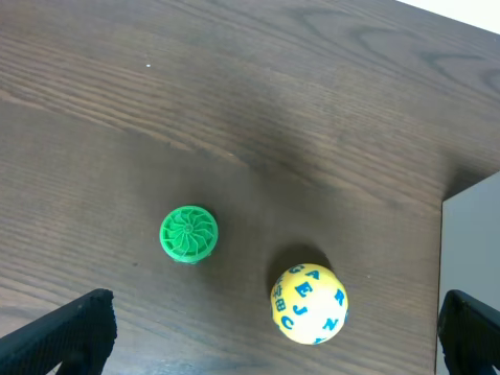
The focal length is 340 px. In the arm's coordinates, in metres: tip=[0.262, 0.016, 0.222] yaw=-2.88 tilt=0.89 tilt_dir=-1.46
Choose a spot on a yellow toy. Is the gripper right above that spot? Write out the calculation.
Yellow toy: pixel (310, 302)
Spot straight below the gripper: (222, 329)
Error right in the image ≈ 0.063 m
Error up in the image ≈ 0.019 m
Image right, in the arm's axes = (cos(yaw), sin(yaw)) = (cos(-2.88), sin(-2.88)) = (-0.966, -0.259)
Image up, in the arm's axes = (-sin(yaw), cos(yaw)) = (0.259, -0.966)
Move = error right × image right + error up × image up = 0.063 × (-0.966, -0.259) + 0.019 × (0.259, -0.966) = (-0.056, -0.035) m
Target = tip + move = (0.262, 0.016) + (-0.056, -0.035) = (0.206, -0.019) m
Distance to move = √((-0.056)² + (-0.035)²) = 0.066 m
Lined up (within 0.02 m)? 0.066 ≥ 0.02, so no
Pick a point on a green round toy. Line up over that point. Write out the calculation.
Green round toy: pixel (189, 229)
Spot straight below the gripper: (222, 329)
Error right in the image ≈ -0.037 m
Error up in the image ≈ 0.083 m
Image right, in the arm's axes = (cos(yaw), sin(yaw)) = (cos(-2.88), sin(-2.88)) = (-0.966, -0.259)
Image up, in the arm's axes = (-sin(yaw), cos(yaw)) = (0.259, -0.966)
Move = error right × image right + error up × image up = -0.037 × (-0.966, -0.259) + 0.083 × (0.259, -0.966) = (0.057, -0.071) m
Target = tip + move = (0.262, 0.016) + (0.057, -0.071) = (0.319, -0.055) m
Distance to move = √(0.057² + (-0.071)²) = 0.091 m
Lined up already (within 0.02 m)? 0.091 ≥ 0.02, so no
